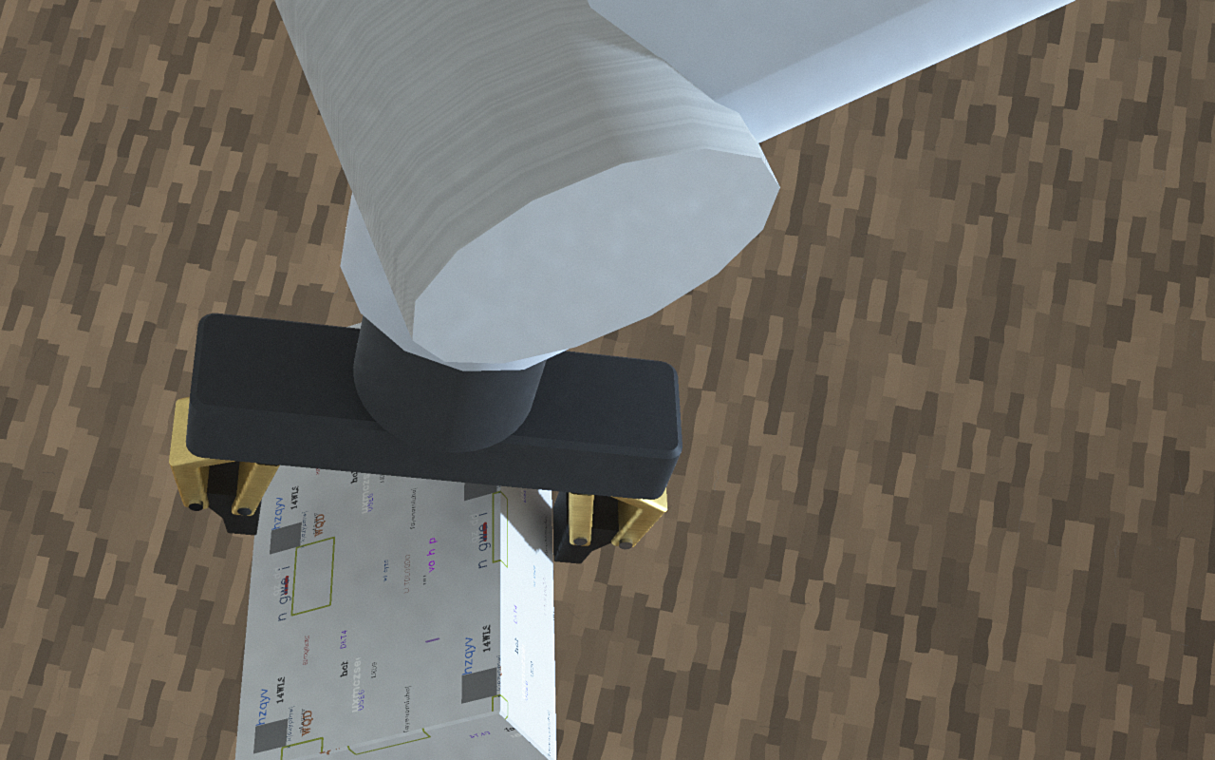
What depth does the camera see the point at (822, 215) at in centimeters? 207.3
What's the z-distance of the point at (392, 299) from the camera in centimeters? 52.6
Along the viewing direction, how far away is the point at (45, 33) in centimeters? 223.2
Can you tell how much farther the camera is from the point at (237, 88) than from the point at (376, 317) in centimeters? 165.1
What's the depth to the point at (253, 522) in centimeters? 63.9
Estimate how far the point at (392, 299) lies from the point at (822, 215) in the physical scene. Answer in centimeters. 158.0
